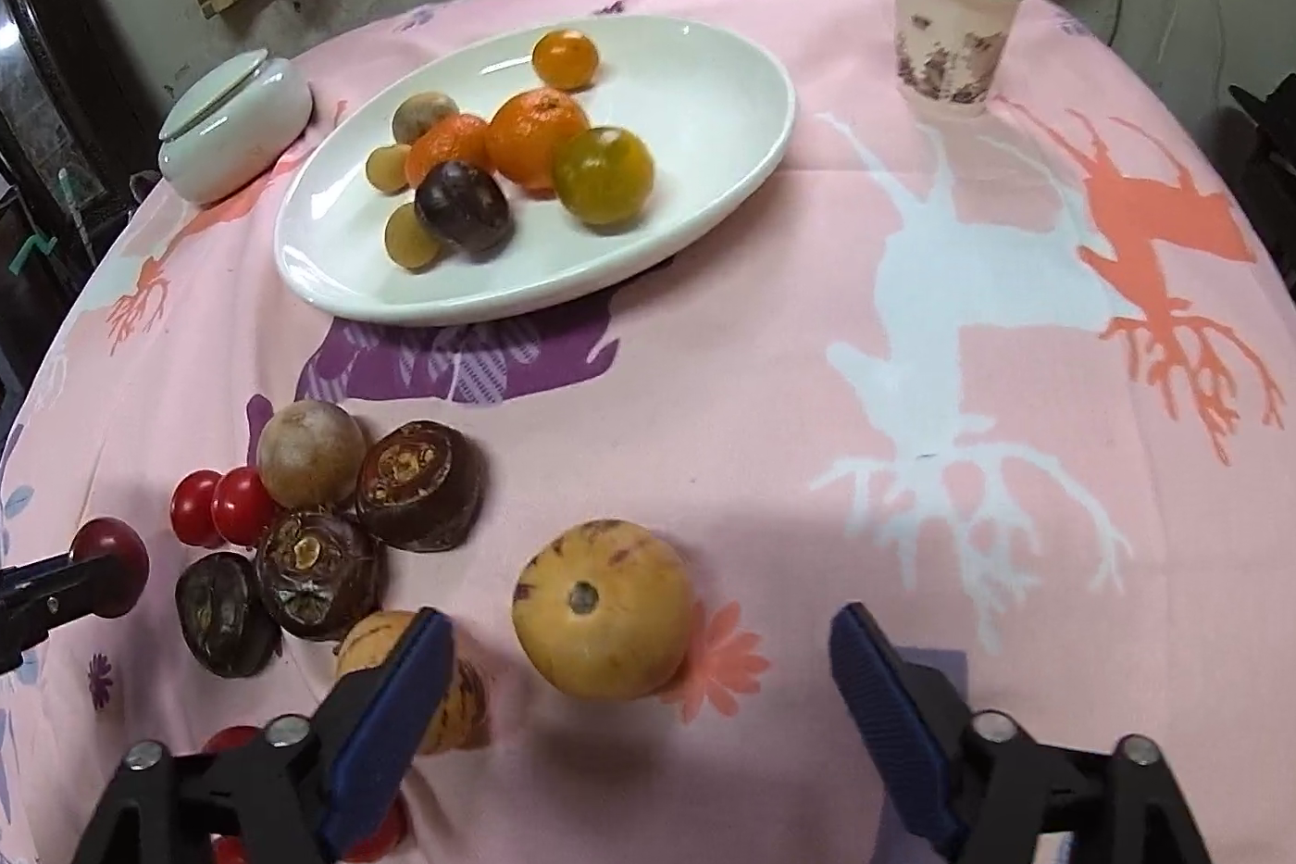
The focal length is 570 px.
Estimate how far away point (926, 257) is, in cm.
19.2
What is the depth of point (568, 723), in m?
0.144
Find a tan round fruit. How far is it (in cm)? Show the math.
Location: (602, 603)
Endpoints: (602, 519), (602, 699)
Size in pixels = 699 − 519 = 180 px
True size ≈ 4.4 cm
Distance = focal length × true size ÷ size in pixels = 570 × 4.4 ÷ 180 = 13.9 cm
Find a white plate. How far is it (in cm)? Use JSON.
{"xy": [709, 102], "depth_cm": 24.4}
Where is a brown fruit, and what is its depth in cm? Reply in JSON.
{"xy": [421, 478], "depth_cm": 15.9}
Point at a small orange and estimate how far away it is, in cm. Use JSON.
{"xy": [535, 122], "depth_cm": 19.9}
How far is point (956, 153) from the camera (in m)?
0.215
